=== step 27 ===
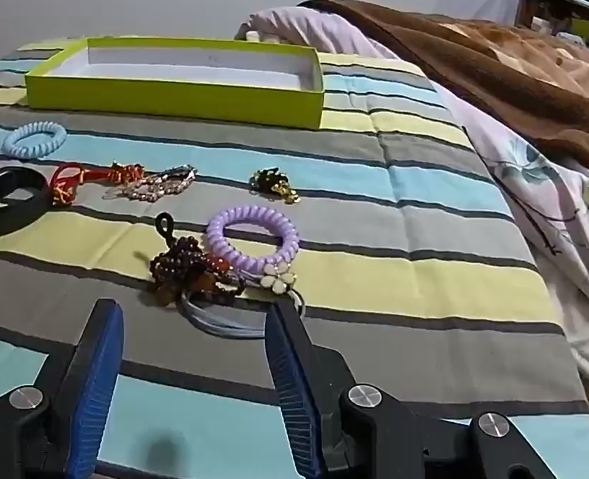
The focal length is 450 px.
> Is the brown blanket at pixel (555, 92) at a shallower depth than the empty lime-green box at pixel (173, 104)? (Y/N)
N.
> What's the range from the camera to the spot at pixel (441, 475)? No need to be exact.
8 centimeters.
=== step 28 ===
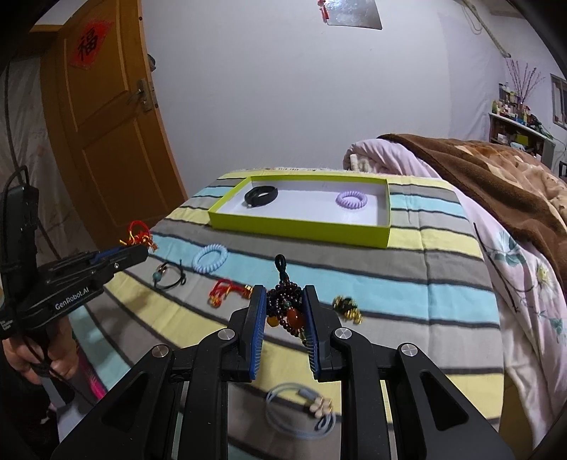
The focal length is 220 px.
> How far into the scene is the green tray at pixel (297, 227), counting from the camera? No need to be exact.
29 centimeters.
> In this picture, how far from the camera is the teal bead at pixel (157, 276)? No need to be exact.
27 centimeters.
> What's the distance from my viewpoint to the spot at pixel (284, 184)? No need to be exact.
43 centimeters.
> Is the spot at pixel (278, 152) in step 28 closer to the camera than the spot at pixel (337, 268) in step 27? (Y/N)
N.
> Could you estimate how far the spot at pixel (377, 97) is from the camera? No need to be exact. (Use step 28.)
111 centimeters.
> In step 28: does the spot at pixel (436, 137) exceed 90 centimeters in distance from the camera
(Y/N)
Y.
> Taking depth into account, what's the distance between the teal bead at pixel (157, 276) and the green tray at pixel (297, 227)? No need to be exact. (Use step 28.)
21 centimeters.
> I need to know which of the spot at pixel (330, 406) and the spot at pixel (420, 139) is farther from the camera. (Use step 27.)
The spot at pixel (420, 139).
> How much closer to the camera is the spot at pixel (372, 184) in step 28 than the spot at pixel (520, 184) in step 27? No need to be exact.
11 centimeters.
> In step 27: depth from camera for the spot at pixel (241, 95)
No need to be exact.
35 centimeters.
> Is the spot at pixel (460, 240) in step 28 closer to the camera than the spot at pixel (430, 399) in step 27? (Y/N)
N.
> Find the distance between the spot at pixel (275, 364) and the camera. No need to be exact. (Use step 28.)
17 centimeters.
